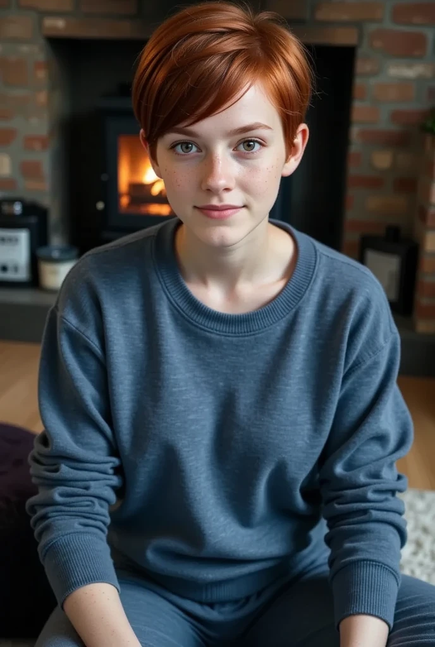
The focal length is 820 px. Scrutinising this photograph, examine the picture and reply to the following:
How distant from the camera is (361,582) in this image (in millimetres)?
1003

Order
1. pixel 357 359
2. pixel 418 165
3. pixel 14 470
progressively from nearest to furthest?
pixel 357 359 → pixel 14 470 → pixel 418 165

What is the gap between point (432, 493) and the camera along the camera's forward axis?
6.40 feet

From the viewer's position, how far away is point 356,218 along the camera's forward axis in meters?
2.90

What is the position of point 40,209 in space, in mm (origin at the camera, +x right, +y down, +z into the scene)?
(-663, -426, 3057)

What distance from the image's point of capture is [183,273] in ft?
3.70

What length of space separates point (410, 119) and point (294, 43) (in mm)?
1889

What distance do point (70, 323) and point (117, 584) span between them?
13.3 inches

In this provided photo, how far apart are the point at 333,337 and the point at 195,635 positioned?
0.44 m

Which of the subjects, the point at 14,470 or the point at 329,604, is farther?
the point at 14,470

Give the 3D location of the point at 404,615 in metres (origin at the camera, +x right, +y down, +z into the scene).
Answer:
(0.23, 0.36, 1.01)

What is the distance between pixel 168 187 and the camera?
1.02 meters

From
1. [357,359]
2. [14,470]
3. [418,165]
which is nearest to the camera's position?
[357,359]

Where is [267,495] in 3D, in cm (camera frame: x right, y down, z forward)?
(7, 24, 112)

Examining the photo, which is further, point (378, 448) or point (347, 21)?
point (347, 21)

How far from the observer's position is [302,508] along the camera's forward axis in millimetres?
1138

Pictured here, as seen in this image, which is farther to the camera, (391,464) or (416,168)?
(416,168)

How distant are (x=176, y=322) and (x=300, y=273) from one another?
0.18 meters

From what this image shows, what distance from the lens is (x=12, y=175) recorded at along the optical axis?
309cm

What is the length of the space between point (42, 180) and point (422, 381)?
157cm

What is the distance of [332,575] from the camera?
1.06 metres

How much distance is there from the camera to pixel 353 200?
114 inches

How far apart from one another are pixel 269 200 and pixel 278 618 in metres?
0.56
